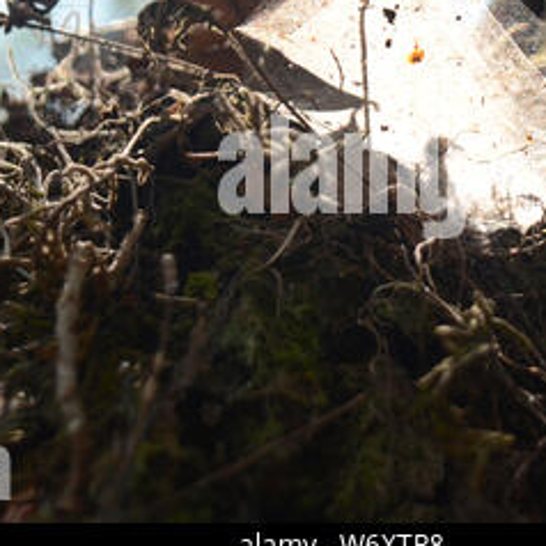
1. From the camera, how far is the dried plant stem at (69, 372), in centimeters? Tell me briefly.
Roughly 17.0 centimeters.
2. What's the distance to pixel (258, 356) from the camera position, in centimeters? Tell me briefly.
Pixel (258, 356) sits about 19.4 centimeters away.
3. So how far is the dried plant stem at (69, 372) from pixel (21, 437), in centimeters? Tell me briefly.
Around 2.8 centimeters.
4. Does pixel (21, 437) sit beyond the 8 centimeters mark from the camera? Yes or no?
Yes
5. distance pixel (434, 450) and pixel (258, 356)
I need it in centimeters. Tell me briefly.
~4.6 centimeters
